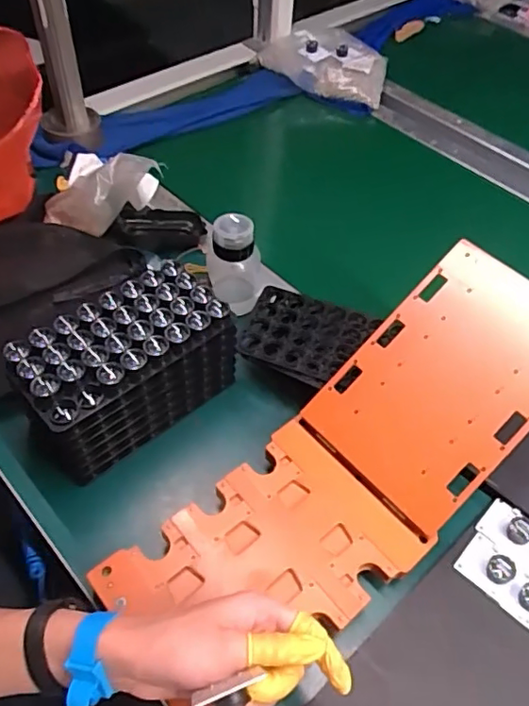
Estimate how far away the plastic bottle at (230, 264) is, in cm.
65.2
